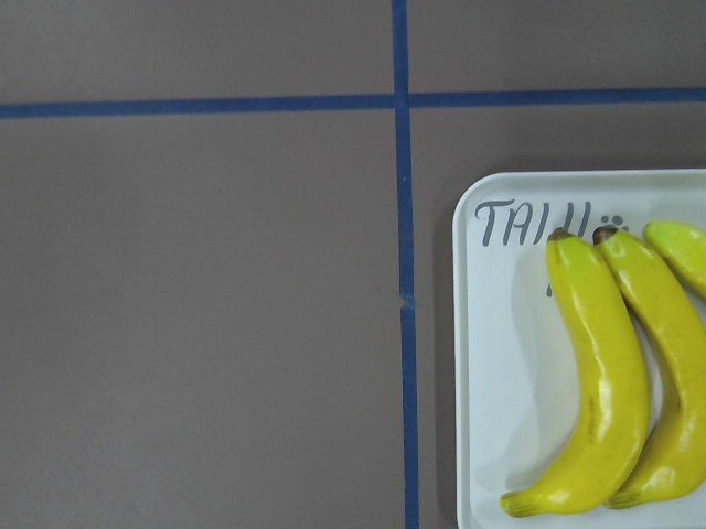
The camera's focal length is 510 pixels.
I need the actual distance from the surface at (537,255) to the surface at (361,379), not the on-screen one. 14.8 cm
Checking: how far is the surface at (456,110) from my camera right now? 34.2 cm
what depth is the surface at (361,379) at 35.5 cm
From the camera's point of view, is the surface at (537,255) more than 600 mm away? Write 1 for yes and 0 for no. 0
